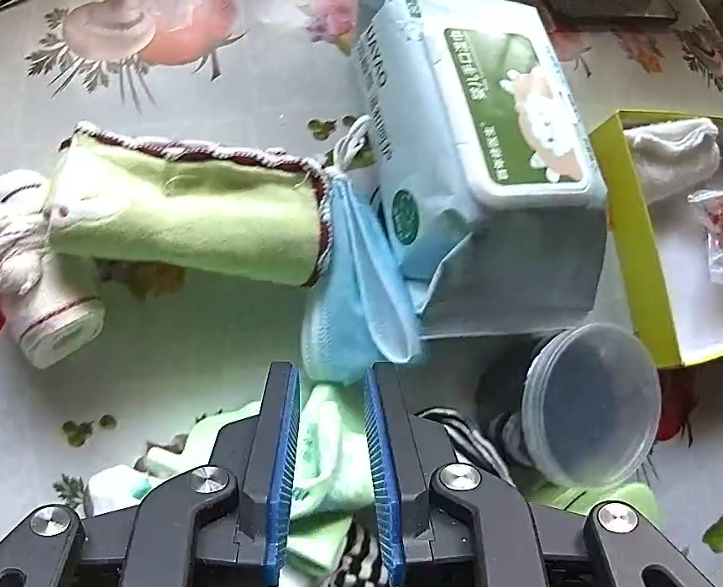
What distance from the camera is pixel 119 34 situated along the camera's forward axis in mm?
236

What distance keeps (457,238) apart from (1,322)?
20.7 centimetres

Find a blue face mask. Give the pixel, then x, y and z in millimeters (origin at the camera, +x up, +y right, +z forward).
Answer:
(356,290), at (1, -2, 216)

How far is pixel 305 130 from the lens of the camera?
25.1 centimetres

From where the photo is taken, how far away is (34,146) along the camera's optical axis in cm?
21.4

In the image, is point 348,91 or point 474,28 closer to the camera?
point 474,28

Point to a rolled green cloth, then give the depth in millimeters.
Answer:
(188, 214), 187 millimeters

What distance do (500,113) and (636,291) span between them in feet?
0.47

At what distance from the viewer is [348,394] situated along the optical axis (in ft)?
0.71

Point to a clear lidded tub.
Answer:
(591, 399)

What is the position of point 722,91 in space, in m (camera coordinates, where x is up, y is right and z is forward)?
(0.175, 0.338, 0.364)

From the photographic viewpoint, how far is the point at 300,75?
25.6 cm

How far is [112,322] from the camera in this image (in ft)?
0.69

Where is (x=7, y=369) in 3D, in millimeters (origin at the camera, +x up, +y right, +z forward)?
(-38, -159, 193)

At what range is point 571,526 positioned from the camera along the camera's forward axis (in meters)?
0.08

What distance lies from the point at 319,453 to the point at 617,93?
315mm

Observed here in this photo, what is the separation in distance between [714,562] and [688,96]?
1.179ft

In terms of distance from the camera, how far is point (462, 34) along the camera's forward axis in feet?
0.69

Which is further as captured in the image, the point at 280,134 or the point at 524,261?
the point at 280,134

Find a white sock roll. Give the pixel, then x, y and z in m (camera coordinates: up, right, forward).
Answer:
(37, 273), at (0.005, -0.123, 0.169)

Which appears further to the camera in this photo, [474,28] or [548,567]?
[474,28]
